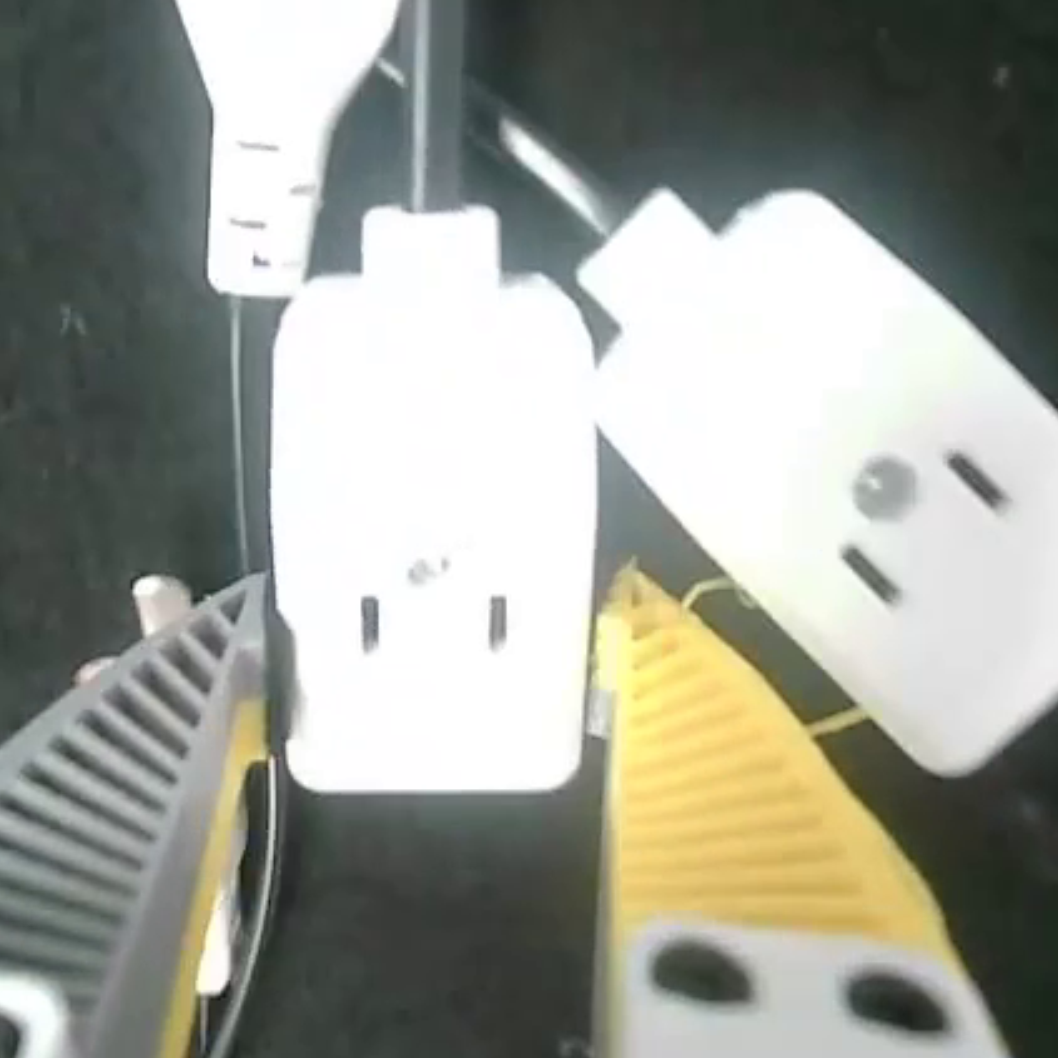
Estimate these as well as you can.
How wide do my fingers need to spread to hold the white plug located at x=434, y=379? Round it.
3cm
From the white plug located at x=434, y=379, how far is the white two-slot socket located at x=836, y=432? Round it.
3cm
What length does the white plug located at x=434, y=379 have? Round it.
6cm
